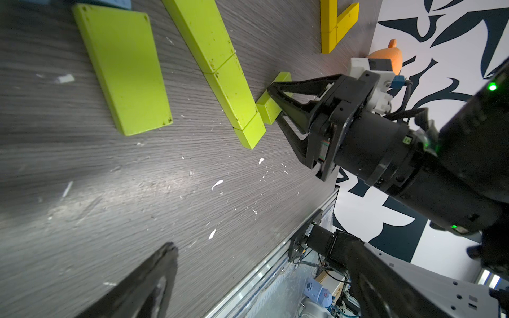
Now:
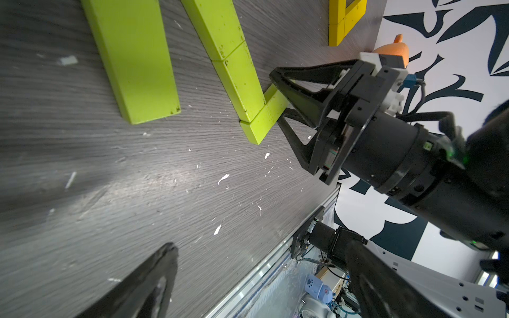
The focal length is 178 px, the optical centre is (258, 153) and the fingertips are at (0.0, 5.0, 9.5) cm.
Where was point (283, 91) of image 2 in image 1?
[277, 101]
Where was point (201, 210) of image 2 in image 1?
[195, 215]
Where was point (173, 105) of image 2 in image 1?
[165, 117]
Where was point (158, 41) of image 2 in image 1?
[150, 55]
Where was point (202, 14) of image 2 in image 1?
[192, 31]
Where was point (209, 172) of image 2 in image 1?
[202, 178]
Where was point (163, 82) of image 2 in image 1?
[155, 97]
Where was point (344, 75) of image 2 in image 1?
[329, 88]
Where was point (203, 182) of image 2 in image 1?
[197, 188]
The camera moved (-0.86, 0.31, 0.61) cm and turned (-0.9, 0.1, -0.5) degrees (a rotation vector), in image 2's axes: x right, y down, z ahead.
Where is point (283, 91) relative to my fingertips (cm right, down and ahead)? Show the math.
In image 1: (277, 101)
Lens distortion: small
With the camera's turn undone = (277, 101) rotated by (0.9, -0.1, 0.5) degrees = (277, 98)
Disparity in y = 98 − 91 = 7 px, too small to triangulate
Depth ≈ 16.0 cm
Right of the camera ≈ 2.2 cm
Down from the camera ≈ -5.2 cm
Offset = (right, down, depth) − fingertips = (2.2, -5.2, 16.0) − (0.0, 5.0, 9.5) = (2.2, -10.2, 6.5) cm
Would closing now pinch that exact spot? no
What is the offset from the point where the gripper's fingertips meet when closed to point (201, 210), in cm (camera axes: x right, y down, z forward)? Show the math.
In image 1: (195, 215)
Lens distortion: small
With the camera's turn undone = (195, 215) rotated by (0.9, -0.1, 0.5) degrees = (194, 211)
Disparity in x = 194 − 201 = -7 px, too small to triangulate
Depth ≈ 17.5 cm
Right of the camera ≈ -5.7 cm
Down from the camera ≈ 5.3 cm
Offset = (right, down, depth) − fingertips = (-5.7, 5.3, 17.5) − (0.0, 5.0, 9.5) = (-5.7, 0.3, 8.0) cm
Would closing now pinch that exact spot? no
